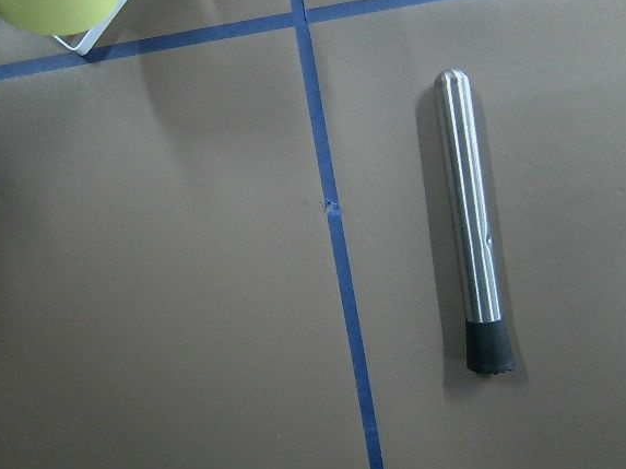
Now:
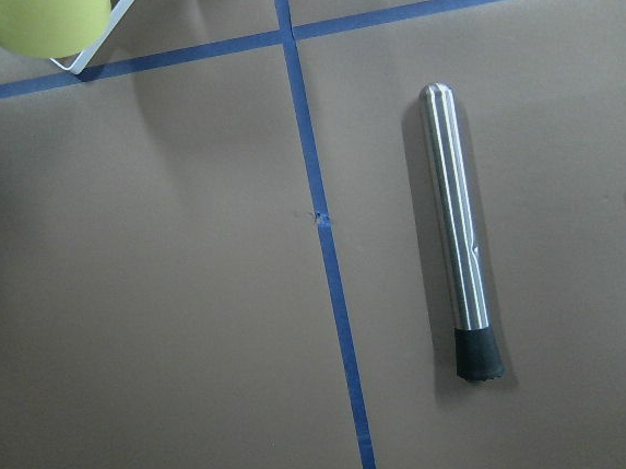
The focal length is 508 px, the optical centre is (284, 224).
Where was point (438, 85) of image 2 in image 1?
[454, 72]
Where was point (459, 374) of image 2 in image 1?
[469, 367]
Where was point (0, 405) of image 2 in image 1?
[1, 393]
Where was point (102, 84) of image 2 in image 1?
[108, 66]
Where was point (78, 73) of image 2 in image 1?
[84, 54]
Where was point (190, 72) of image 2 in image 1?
[199, 55]
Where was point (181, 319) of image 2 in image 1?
[187, 308]
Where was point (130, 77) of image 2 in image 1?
[138, 58]
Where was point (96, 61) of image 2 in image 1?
[103, 42]
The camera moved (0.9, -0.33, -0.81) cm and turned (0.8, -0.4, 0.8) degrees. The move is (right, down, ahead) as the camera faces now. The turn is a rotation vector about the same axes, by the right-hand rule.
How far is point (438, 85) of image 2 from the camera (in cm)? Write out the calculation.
Match in image 1: (454, 72)
Lens distortion: small
Corrected for the turn = (454, 72) rotated by (-0.8, 0.4, -0.8) degrees = (455, 77)
Shift in x = 455 - 438 = 17 px
Pixels from centre = 455 - 284 = 171 px
Depth = (focal length * move right - pixels from centre * move ahead) / shift = (508 * 0.9 - 171 * (-0.81)) / 17 = (457.2 - (-138.51)) / 17 = 595.71 / 17 = 35.0 cm
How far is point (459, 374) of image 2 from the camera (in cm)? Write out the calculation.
Match in image 1: (469, 367)
Lens distortion: small
Corrected for the turn = (469, 367) rotated by (-0.8, 0.4, -0.8) degrees = (476, 372)
Shift in x = 476 - 459 = 17 px
Pixels from centre = 476 - 284 = 192 px
Depth = (focal length * move right - pixels from centre * move ahead) / shift = (508 * 0.9 - 192 * (-0.81)) / 17 = (457.2 - (-155.52)) / 17 = 612.72 / 17 = 36.0 cm
